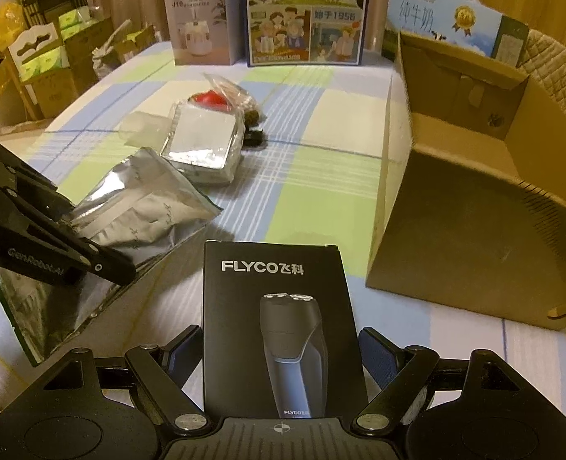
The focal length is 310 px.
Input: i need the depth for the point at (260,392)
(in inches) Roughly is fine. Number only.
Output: 4
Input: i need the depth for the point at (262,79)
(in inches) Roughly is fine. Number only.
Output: 20
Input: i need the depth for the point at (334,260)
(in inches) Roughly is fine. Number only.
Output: 6
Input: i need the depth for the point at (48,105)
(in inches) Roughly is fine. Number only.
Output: 40
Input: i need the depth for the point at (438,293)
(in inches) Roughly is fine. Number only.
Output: 8
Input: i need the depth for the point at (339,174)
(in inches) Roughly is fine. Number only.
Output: 13
